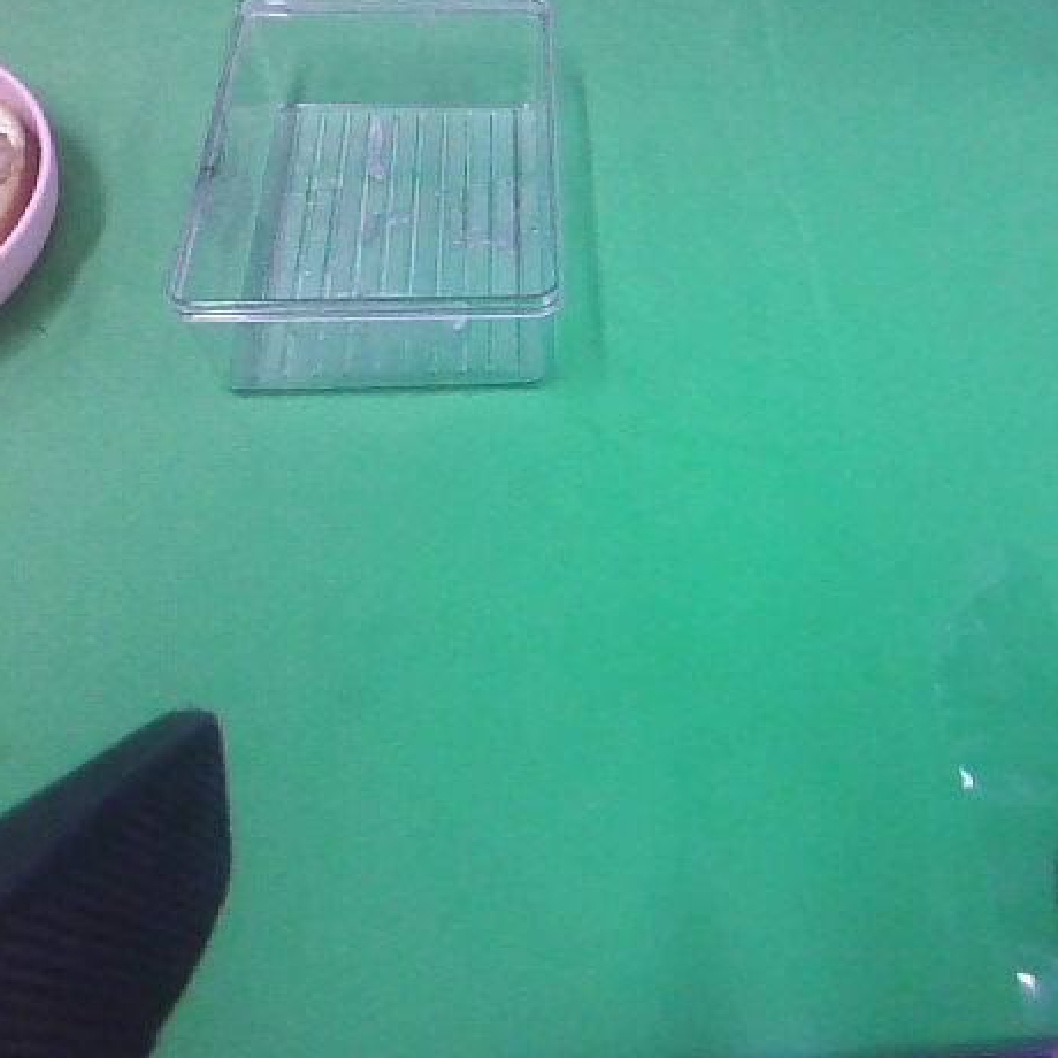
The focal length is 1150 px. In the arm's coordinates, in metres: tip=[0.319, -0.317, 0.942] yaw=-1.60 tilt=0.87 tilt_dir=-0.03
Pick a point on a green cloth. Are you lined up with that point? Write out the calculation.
Green cloth: pixel (652, 686)
Spot straight below the gripper: (636, 1010)
Gap right in the image: about 0.004 m
Gap up in the image: about 0.095 m
Image right, in the arm's axes = (cos(yaw), sin(yaw)) = (cos(-1.60), sin(-1.60)) = (-0.029, -1.000)
Image up, in the arm's axes = (-sin(yaw), cos(yaw)) = (1.000, -0.029)
Move = gap right * image right + gap up * image up = 0.004 * (-0.029, -1.000) + 0.095 * (1.000, -0.029) = (0.095, -0.007) m
Goal = tip + move = (0.319, -0.317) + (0.095, -0.007) = (0.414, -0.324) m
Distance to move = sqrt(0.095^2 + (-0.007)^2) = 0.095 m
Lined up (within 0.02 m)? 0.095 >= 0.02, so no
